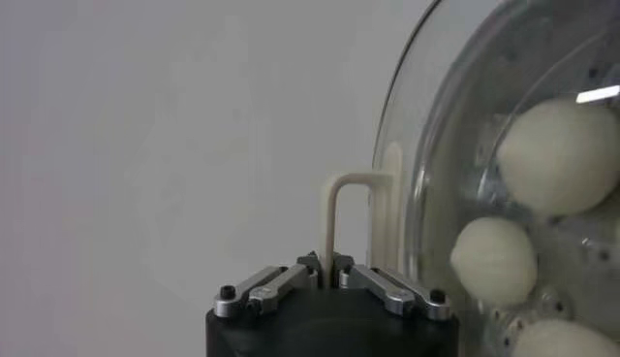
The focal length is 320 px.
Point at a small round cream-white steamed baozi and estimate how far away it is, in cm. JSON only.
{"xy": [561, 156], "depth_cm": 19.6}
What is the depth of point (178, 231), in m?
0.503
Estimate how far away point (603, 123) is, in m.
0.194
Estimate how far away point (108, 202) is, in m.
0.495
